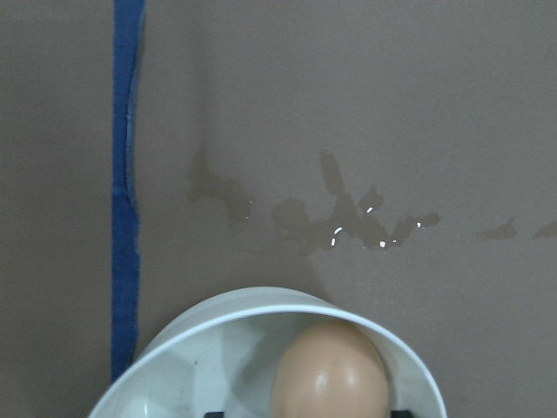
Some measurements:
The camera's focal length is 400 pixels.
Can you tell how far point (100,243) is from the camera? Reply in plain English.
Close to 0.152 metres.

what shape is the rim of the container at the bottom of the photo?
round, curved rim

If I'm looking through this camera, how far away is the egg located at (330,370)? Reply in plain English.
Around 0.141 metres.

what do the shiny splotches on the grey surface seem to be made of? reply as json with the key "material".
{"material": "clear liquid, probably water"}

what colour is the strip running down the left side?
the strip on the left is blue.

